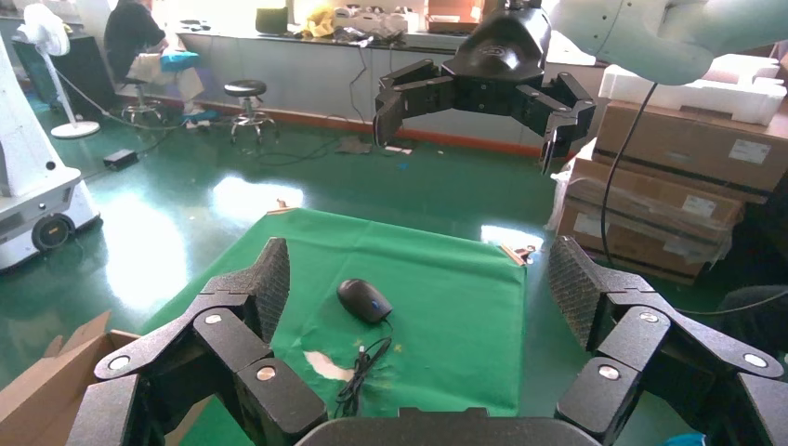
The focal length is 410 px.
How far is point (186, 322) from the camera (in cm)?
10.6
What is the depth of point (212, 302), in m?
0.114
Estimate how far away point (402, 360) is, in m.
0.643
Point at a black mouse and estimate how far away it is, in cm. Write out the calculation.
Position in the image: (365, 302)
Opposite edges: (352, 313), (374, 287)
Size in the image = √((374 - 352)² + (313 - 287)²) = 34 px
Real size ≈ 6.2 cm
Depth = focal length × real size / size in the image = 410 × 6.2 / 34 = 74.8 cm
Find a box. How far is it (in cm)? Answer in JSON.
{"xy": [720, 155], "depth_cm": 96.8}
